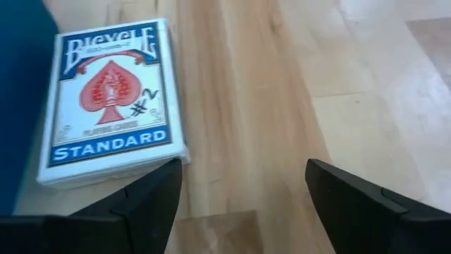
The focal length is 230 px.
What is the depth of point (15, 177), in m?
0.112
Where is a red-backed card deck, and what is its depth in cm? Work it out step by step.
Pixel: (113, 130)
Endpoints: (46, 114), (177, 92)
Apparent size = √((177 − 46)² + (114 − 92)²) = 133 px
Physical size ≈ 6.4 cm
Depth = focal length × physical size ÷ apparent size = 230 × 6.4 ÷ 133 = 11.1 cm
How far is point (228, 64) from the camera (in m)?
0.149
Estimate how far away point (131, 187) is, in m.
0.073
